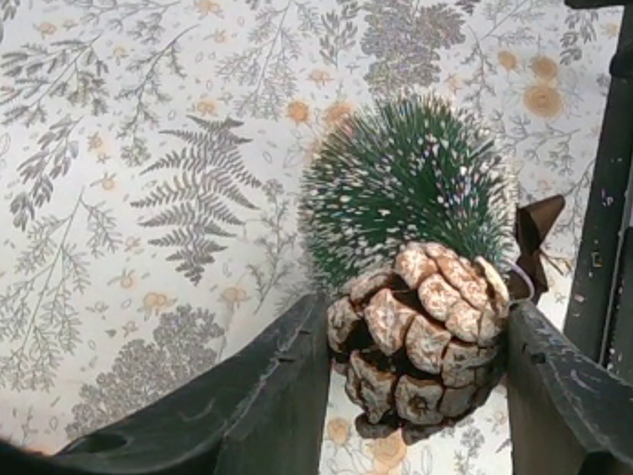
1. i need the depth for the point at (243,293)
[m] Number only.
0.580
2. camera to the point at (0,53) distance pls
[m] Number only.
0.661
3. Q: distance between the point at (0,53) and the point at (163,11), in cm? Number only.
14.3
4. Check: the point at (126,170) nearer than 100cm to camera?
yes
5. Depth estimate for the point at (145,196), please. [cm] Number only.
61.1
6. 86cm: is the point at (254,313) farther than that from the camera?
no
